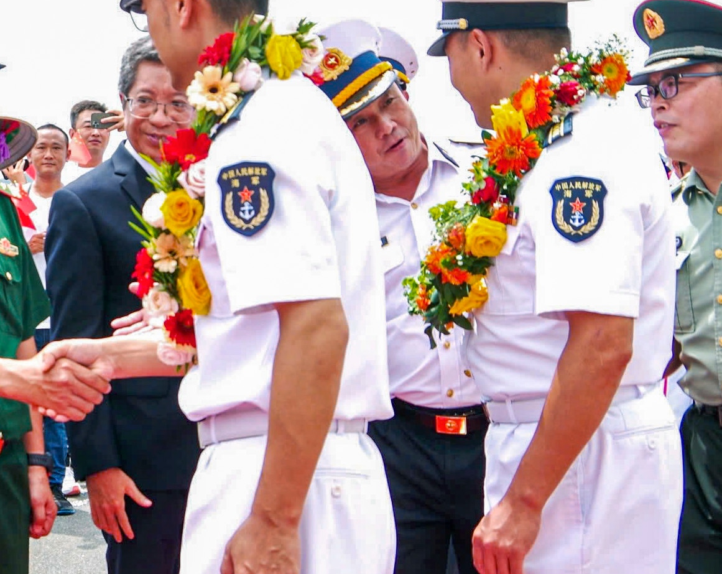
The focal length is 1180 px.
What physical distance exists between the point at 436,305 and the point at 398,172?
2.87ft

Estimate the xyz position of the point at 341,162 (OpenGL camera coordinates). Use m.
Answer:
(-0.04, 0.26, -2.44)

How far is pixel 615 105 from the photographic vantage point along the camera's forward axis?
3.09 m

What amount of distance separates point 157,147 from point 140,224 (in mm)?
423

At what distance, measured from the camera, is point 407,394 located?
373cm

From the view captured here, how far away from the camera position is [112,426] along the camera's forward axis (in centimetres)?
365

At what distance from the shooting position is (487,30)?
3207 mm

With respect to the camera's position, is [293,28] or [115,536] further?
[115,536]

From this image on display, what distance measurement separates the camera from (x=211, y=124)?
98.0 inches

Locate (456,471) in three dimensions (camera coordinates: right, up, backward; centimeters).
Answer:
(29, -56, -363)

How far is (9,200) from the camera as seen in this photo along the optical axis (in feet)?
12.9

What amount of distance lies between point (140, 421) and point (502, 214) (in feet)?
4.41

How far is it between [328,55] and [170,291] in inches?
60.6

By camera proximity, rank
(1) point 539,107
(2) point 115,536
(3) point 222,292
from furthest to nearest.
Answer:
(2) point 115,536 → (1) point 539,107 → (3) point 222,292

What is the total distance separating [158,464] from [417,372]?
0.85 meters

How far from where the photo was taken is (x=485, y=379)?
10.3 ft

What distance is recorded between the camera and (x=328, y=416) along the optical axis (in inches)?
87.2

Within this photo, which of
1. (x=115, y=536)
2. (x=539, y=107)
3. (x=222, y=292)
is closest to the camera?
(x=222, y=292)

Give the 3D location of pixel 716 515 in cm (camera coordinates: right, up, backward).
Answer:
(112, -72, -379)

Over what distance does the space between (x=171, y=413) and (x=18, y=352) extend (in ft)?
1.89

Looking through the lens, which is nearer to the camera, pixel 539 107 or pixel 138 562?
pixel 539 107

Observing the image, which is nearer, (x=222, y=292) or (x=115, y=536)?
(x=222, y=292)

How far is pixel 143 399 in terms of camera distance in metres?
3.67
